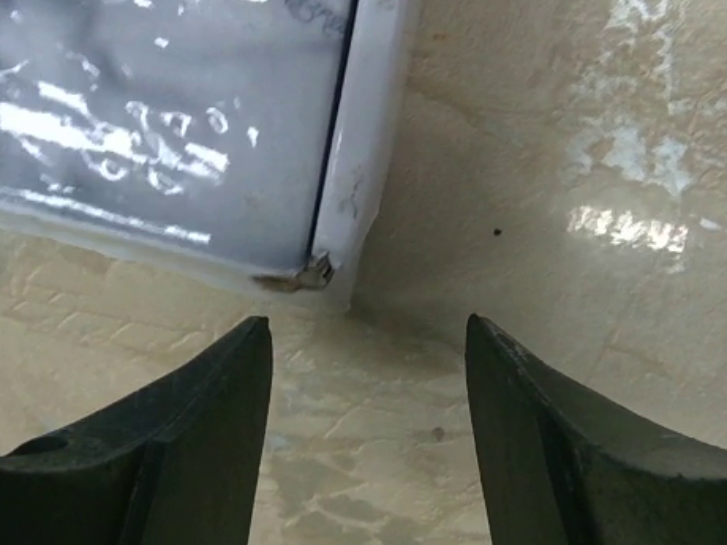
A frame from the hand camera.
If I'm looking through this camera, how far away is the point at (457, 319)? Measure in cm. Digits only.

16.3

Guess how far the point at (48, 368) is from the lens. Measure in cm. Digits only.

19.3

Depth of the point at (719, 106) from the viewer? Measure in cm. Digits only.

13.2

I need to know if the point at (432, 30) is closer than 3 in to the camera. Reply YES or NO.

NO

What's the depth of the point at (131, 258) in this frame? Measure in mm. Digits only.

172

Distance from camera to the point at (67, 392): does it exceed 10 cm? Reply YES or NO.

YES

